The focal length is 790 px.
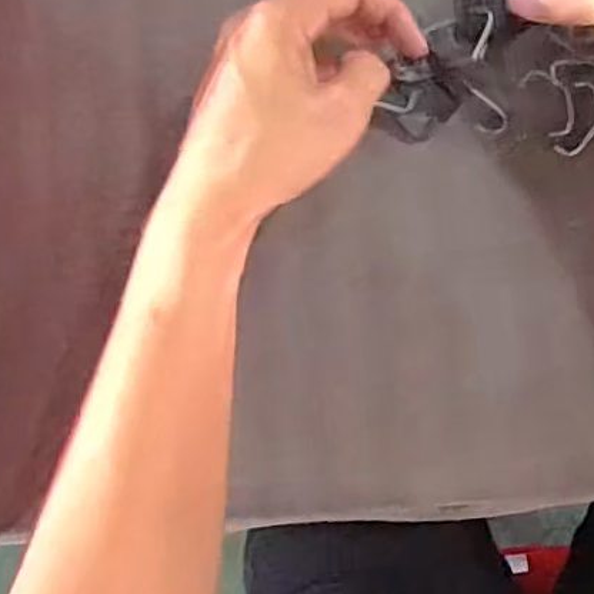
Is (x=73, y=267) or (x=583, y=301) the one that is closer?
(x=583, y=301)

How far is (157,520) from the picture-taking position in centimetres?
28.8

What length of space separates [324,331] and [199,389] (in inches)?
3.60

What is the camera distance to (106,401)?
286mm

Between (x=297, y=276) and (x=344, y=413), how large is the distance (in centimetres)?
6.7

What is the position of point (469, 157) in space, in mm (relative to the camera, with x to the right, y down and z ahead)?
(80, -65, 357)

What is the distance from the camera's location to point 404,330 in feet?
1.21

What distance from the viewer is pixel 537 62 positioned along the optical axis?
347mm

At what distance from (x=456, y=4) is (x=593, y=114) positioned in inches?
3.23

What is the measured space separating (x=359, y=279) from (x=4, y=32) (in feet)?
0.69

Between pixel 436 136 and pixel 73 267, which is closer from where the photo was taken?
pixel 436 136

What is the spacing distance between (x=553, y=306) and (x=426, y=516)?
4.49 inches

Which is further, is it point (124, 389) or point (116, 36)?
point (116, 36)

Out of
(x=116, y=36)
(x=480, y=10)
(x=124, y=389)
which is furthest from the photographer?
(x=116, y=36)

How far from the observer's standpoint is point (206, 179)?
27.3 cm

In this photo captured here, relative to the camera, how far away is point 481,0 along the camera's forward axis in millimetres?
349

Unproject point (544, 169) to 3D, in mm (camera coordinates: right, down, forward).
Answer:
(115, -59, 352)

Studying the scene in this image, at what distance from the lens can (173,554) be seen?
0.29 meters

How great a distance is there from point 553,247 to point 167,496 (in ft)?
0.65

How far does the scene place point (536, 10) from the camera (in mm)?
302

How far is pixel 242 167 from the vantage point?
0.906ft

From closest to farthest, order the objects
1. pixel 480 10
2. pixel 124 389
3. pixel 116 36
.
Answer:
pixel 124 389
pixel 480 10
pixel 116 36

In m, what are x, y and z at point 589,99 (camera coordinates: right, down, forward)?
(0.134, -0.090, 0.342)
